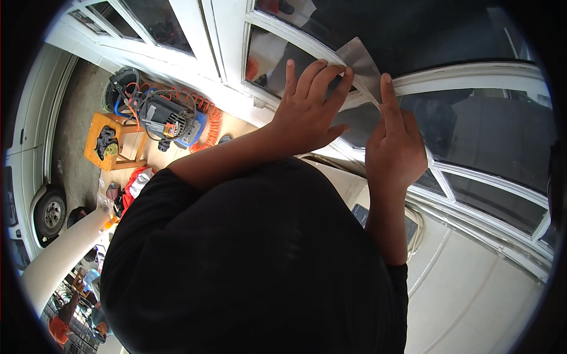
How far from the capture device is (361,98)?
0.26 metres

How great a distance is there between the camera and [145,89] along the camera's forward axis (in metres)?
0.94

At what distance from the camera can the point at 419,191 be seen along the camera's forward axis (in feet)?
1.83

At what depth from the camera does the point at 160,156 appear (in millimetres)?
1094

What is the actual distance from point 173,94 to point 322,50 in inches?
38.95

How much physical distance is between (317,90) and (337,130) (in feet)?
0.28

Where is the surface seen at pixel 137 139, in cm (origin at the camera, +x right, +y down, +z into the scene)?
(-110.3, -33.7, 100.5)

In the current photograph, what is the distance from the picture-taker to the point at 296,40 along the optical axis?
190 mm

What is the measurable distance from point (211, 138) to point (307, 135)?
109.7 cm

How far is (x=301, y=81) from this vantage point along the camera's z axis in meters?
0.22

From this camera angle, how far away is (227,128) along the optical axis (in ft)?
3.88

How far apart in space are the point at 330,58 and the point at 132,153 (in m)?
1.44

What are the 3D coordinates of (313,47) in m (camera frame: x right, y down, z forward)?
(0.039, -0.188, 0.195)

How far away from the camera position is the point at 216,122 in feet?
3.74

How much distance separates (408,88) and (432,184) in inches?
21.28

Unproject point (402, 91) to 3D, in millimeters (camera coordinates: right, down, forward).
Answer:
(156, -123, 180)

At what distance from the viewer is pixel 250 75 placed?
1.06 meters
